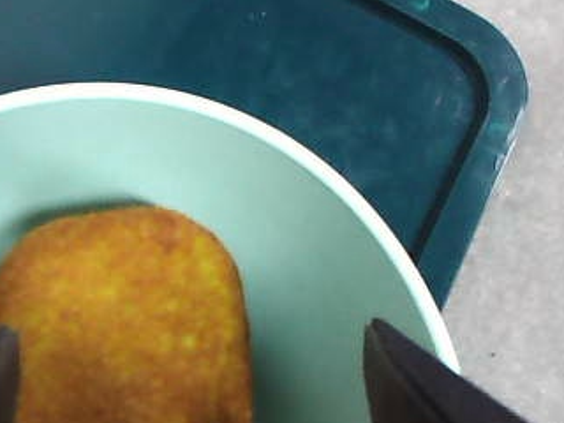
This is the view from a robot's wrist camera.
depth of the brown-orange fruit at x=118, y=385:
139 millimetres
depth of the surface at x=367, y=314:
153 millimetres
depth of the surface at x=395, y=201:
214 millimetres
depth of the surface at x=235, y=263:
167 millimetres
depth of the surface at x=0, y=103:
138 millimetres
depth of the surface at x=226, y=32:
221 millimetres
